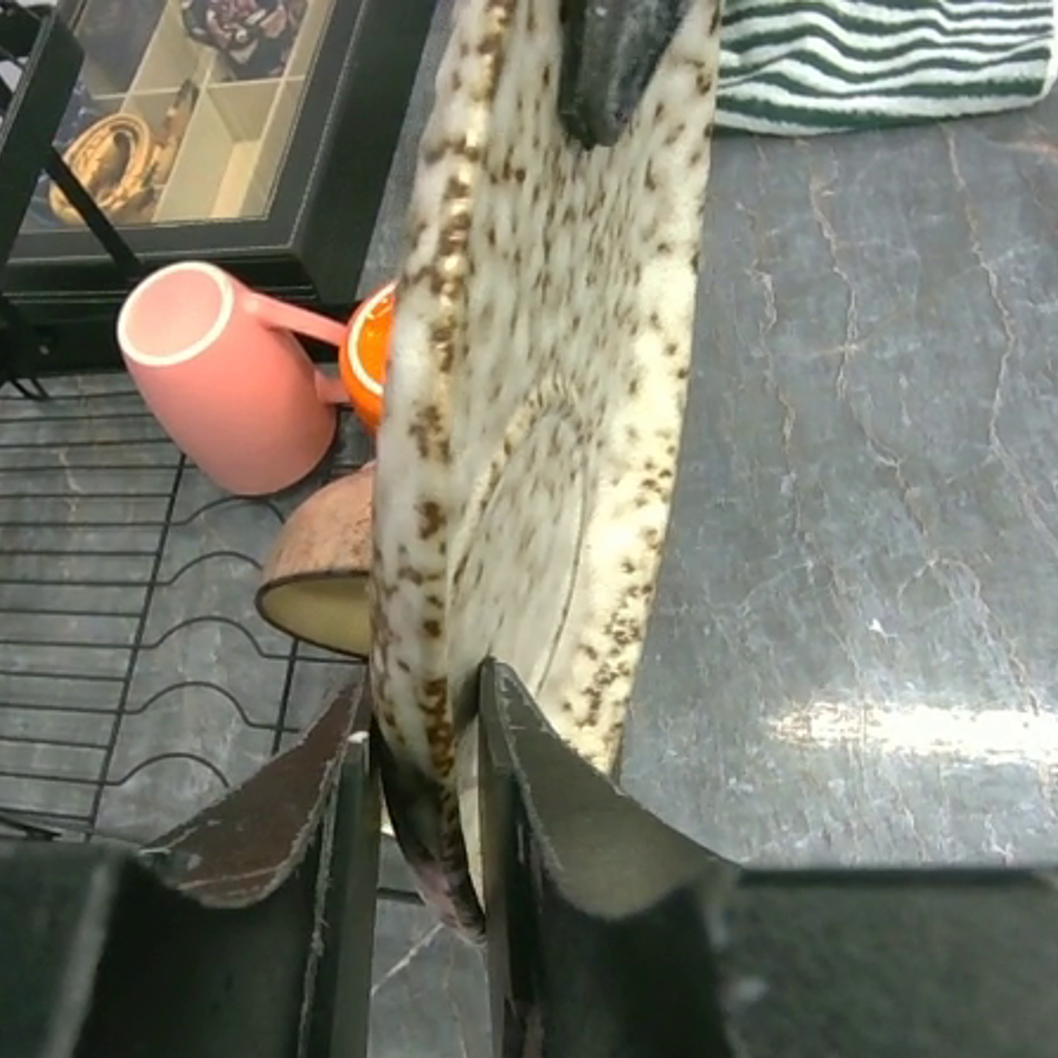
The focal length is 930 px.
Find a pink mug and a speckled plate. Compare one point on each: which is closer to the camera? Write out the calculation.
Pink mug: at (235, 391), depth: about 42.9 cm
Speckled plate: at (547, 289), depth: about 12.9 cm
Comparison: 12.9 < 42.9
Answer: speckled plate
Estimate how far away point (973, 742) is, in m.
0.387
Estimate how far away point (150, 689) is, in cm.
48.3
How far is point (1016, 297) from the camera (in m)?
0.458
